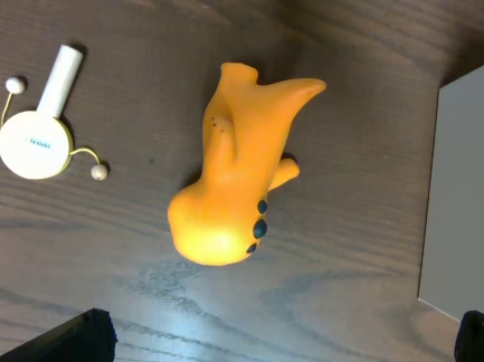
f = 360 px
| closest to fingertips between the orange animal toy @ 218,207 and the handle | the orange animal toy |
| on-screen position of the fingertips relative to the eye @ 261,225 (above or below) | below |
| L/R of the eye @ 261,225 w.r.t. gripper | left |
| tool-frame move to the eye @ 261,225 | left: 1.2 cm, down: 4.9 cm and forward: 14.0 cm |
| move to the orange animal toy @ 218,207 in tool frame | left: 3.9 cm, down: 3.4 cm and forward: 13.7 cm |
